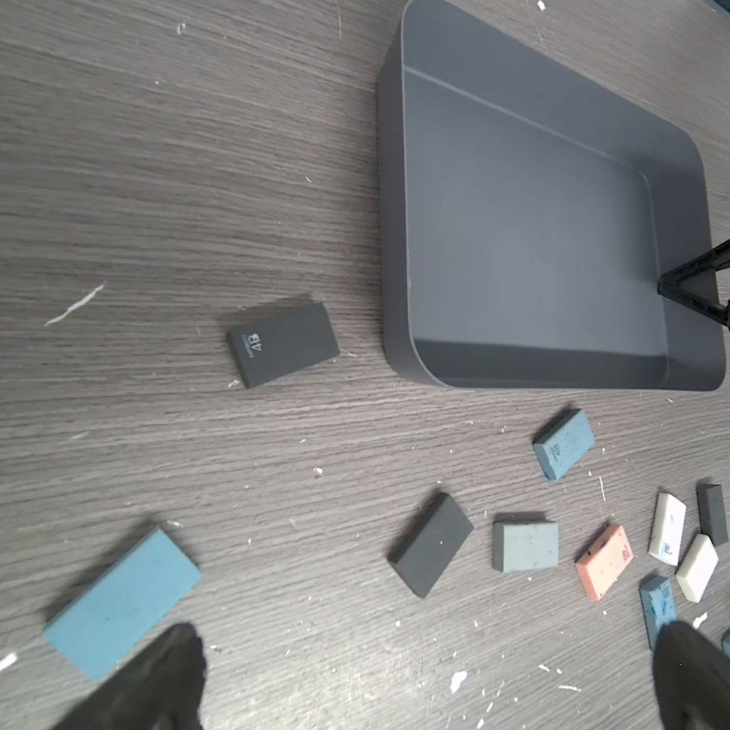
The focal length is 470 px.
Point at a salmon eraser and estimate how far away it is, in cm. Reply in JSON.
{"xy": [602, 560], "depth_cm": 31.2}
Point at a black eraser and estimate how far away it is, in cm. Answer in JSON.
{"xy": [283, 343], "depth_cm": 21.2}
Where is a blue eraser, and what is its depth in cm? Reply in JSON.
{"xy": [124, 611], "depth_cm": 17.0}
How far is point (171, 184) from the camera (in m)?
0.20
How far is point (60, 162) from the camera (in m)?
0.18
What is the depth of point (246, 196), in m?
0.22
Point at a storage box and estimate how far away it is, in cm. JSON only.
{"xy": [530, 220], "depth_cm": 31.6}
